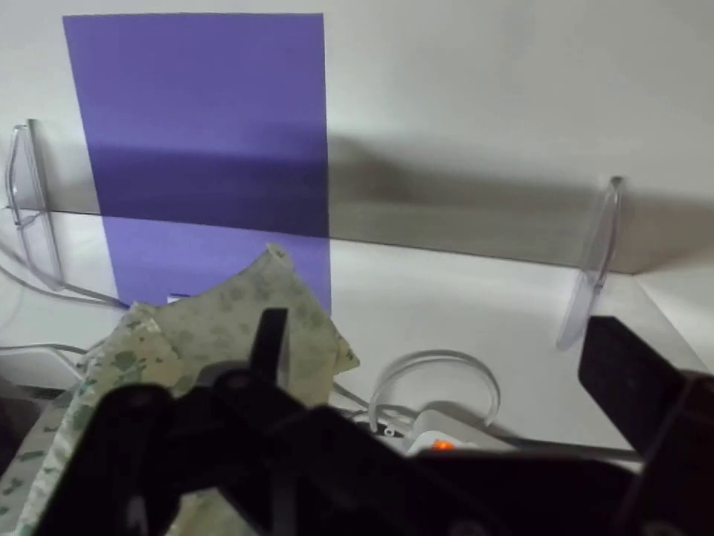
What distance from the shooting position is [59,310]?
2.210 feet

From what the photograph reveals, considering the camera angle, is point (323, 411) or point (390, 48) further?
point (390, 48)

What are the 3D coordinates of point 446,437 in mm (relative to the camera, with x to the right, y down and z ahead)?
(107, 205, 663)

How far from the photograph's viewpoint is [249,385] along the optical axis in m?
0.113

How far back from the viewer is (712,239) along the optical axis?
580mm

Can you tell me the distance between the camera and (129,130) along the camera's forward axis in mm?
571

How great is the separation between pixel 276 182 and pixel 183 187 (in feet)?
0.342

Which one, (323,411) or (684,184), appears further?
(684,184)

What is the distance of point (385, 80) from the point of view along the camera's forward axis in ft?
1.754

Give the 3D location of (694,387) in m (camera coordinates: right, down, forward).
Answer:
(0.072, 0.026, 0.120)

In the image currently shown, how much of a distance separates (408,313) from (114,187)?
1.190ft

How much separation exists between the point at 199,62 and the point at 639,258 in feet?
1.637

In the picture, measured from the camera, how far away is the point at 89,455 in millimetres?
89

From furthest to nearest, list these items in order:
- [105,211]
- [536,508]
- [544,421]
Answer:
[544,421], [105,211], [536,508]

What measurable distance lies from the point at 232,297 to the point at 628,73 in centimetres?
41.7

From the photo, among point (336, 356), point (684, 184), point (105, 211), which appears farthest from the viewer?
point (105, 211)

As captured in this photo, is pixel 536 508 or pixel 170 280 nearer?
pixel 536 508

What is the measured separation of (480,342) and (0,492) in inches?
19.63

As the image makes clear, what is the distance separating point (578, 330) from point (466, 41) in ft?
1.103

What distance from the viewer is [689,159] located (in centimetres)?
54.8

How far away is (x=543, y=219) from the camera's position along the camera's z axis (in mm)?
584

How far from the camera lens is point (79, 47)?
538mm

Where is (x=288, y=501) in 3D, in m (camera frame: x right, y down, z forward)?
(-0.013, 0.042, 0.098)
